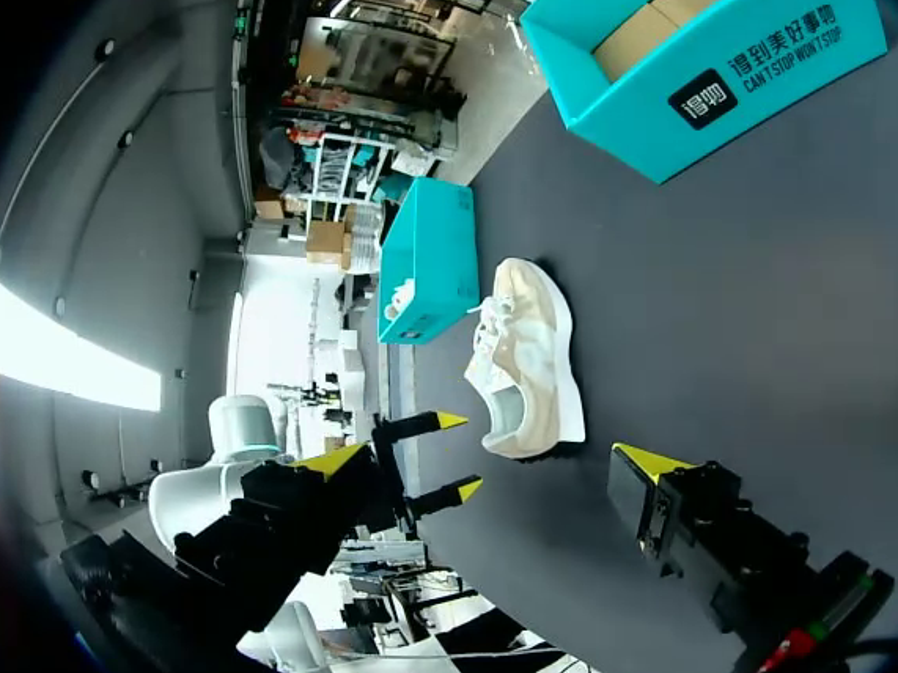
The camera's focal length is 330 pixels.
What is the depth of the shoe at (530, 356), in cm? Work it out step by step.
Actual span ≈ 12.6 cm
Opposite edges: (469, 364), (567, 352)
Span in pixels = √((567 − 469)² + (364 − 352)²) = 99 px
Depth = focal length × actual span / span in pixels = 330 × 12.6 / 99 = 42.0 cm
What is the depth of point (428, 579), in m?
1.913
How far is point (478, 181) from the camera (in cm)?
71.1
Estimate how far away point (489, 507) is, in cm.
58.3
